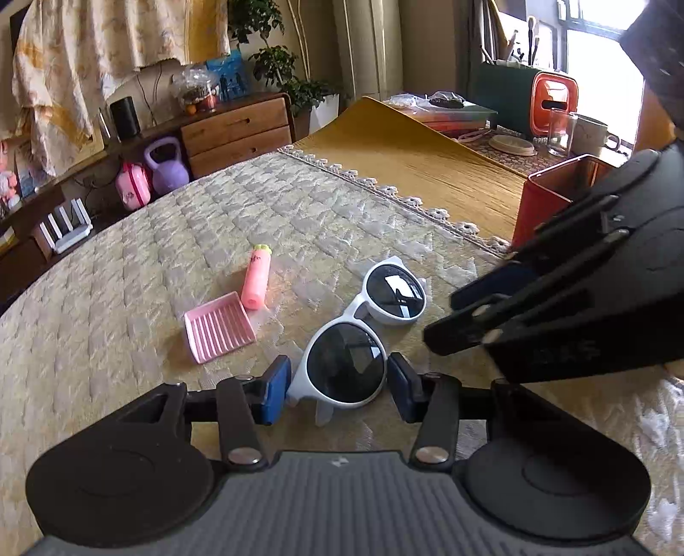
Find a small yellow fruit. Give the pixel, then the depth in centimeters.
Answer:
small yellow fruit not visible
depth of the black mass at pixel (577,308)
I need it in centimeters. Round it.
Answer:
about 7 centimeters
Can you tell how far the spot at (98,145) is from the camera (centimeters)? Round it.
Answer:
about 112 centimeters
